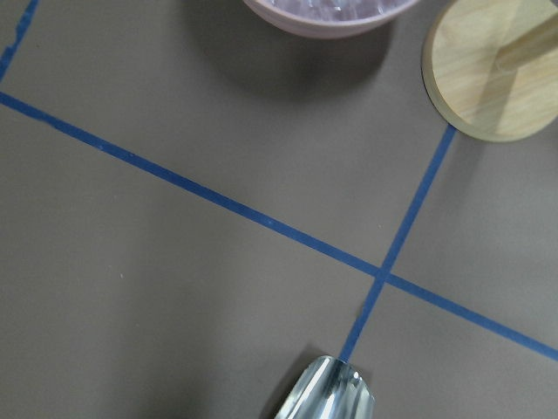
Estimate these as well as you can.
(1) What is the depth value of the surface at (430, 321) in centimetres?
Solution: ~38.4 cm
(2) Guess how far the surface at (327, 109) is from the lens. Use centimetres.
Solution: ~38.1 cm
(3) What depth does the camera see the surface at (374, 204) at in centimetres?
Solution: ~38.2 cm
